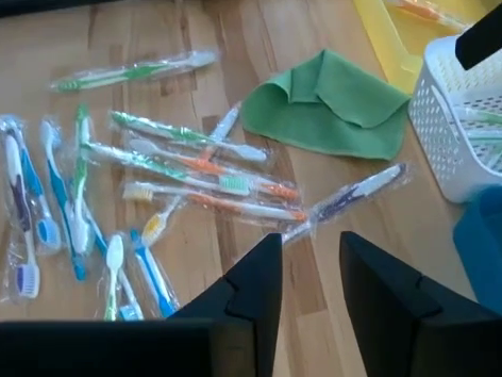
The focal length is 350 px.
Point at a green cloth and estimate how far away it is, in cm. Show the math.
Location: (324, 107)
Opposite edges: (262, 84), (405, 124)
Span in pixels = √((405 − 262)² + (124 − 84)²) = 148 px
Actual span ≈ 16.4 cm
Distance from the camera = focal length × actual span / span in pixels = 350 × 16.4 / 148 = 38.8 cm
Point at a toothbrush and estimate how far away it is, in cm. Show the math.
Location: (183, 136)
Opposite edges: (111, 117), (267, 157)
Span in pixels = √((267 − 111)² + (157 − 117)²) = 161 px
Actual span ≈ 18.6 cm
Distance from the camera = focal length × actual span / span in pixels = 350 × 18.6 / 161 = 40.4 cm
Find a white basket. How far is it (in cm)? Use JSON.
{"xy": [490, 88], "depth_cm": 39.5}
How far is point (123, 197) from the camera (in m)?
0.351
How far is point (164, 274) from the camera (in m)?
0.320
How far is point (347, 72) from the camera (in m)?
0.397
